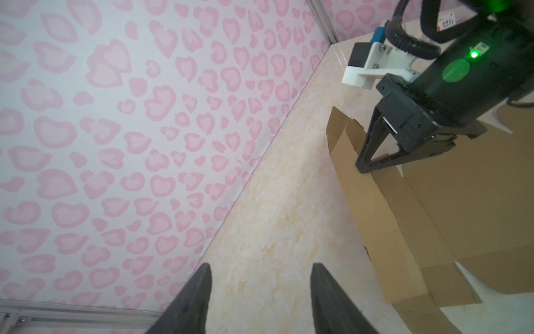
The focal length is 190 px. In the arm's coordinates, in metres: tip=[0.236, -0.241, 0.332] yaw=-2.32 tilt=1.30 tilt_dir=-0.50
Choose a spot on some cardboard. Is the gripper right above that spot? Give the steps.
Cardboard: at (444, 215)
Going straight down, the gripper lands at: (403, 320)
Gap right in the image ≈ 0.114 m
Gap up in the image ≈ 0.115 m
Image right, in the arm's axes = (cos(yaw), sin(yaw)) = (cos(-2.32), sin(-2.32)) = (-0.681, -0.732)
Image up, in the arm's axes = (-sin(yaw), cos(yaw)) = (0.732, -0.681)
Move = gap right × image right + gap up × image up = 0.114 × (-0.681, -0.732) + 0.115 × (0.732, -0.681) = (0.007, -0.162) m
Goal = tip + move = (0.236, -0.241) + (0.007, -0.162) = (0.243, -0.403) m
Distance to move = √(0.007² + (-0.162)²) = 0.162 m
Lined up (within 0.02 m)? 0.162 ≥ 0.02, so no
